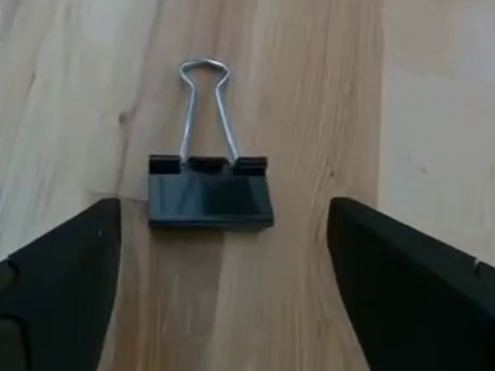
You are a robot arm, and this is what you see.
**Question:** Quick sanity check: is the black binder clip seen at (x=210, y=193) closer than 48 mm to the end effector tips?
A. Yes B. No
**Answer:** A

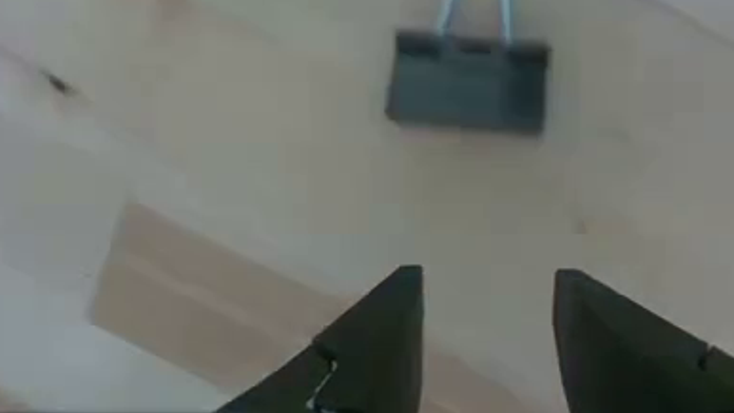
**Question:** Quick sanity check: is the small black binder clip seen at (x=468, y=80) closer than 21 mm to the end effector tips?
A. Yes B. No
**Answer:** B

